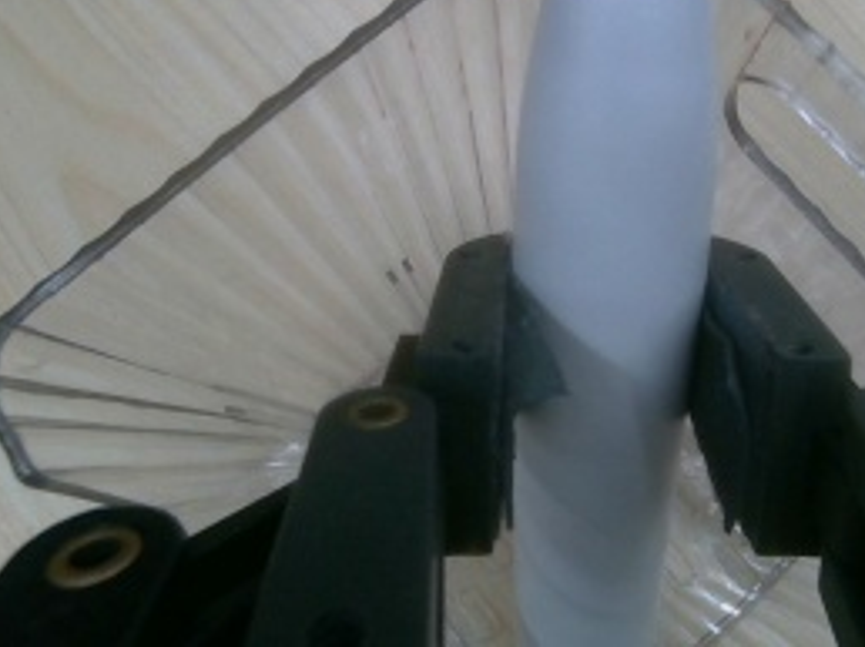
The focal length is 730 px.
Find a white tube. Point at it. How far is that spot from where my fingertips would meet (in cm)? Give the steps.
Where the fingertips would meet: pixel (588, 300), depth ~ 11.2 cm
White tube: pixel (618, 95), depth ~ 7.7 cm
Forward = object depth - fingertip depth = 7.7 - 11.2 = -3.5 cm
Right of the fingertips ~ 0.0 cm
Down from the fingertips ~ -2.4 cm
Distance = sqrt(forward**2 + right**2 + down**2) = sqrt((-3.5)**2 + 0.0**2 + (-2.4)**2) = 4.2 cm
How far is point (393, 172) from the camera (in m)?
0.194
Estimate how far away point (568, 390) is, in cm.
9.0
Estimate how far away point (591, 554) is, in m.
0.099
